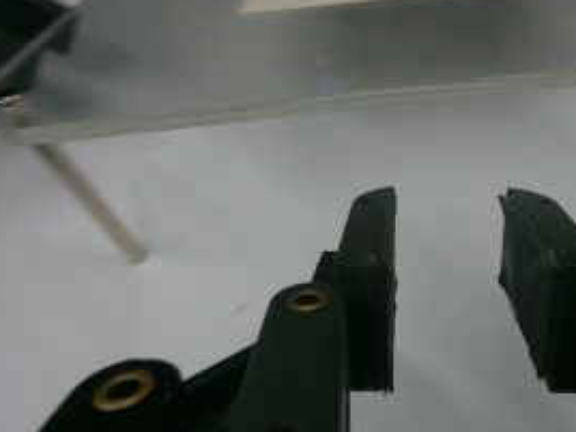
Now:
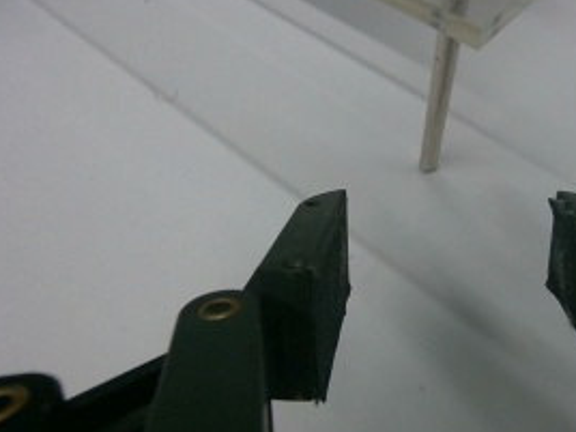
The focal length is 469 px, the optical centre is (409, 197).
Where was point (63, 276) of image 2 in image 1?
[32, 292]
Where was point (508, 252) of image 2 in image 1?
[413, 271]
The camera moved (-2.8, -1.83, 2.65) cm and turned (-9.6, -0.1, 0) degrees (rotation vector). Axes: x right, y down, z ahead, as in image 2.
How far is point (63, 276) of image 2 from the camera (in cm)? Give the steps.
Same point in image 1: (32, 292)
Lens distortion: small
With the camera's turn undone = (32, 292) rotated by (9.6, 0.1, 0) degrees = (41, 212)
Disparity in y = 212 - 276 = -64 px
Pixels from centre = 212 - 197 = 15 px
Depth = (focal length * move down - pixels from centre * move ahead) / disparity = (469 * (-1.83) - 15 * 2.65) / (-64) = (-858.27 - 39.75) / (-64) = -898.02 / (-64) = 14.0 cm
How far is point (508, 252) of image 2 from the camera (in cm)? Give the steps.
Same point in image 1: (413, 271)
Lens distortion: small
With the camera's turn undone = (413, 271) rotated by (9.6, 0.1, 0) degrees = (414, 192)
Disparity in x = 414 - 508 = -94 px
Pixels from centre = 414 - 409 = 5 px
Depth = (focal length * move right - pixels from centre * move ahead) / disparity = (469 * (-2.8) - 5 * 2.65) / (-94) = (-1313.2 - 13.25) / (-94) = -1326.45 / (-94) = 14.1 cm
